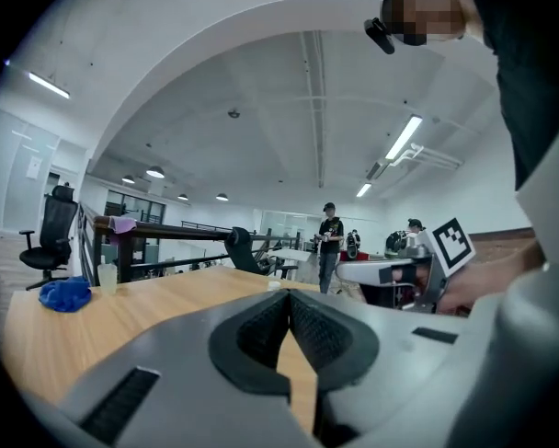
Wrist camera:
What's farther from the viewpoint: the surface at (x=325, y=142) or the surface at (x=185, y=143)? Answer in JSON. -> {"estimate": "surface at (x=185, y=143)"}
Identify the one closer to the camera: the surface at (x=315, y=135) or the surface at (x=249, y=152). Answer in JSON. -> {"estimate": "surface at (x=315, y=135)"}
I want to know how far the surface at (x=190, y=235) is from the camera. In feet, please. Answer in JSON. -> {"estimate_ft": 2.9}
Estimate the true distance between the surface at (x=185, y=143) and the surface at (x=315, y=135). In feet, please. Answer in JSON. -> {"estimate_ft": 12.5}
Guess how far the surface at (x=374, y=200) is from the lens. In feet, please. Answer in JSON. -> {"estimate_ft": 15.8}
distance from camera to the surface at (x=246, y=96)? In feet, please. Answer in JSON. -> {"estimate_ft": 6.6}
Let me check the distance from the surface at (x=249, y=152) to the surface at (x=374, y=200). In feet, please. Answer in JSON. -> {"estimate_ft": 16.2}
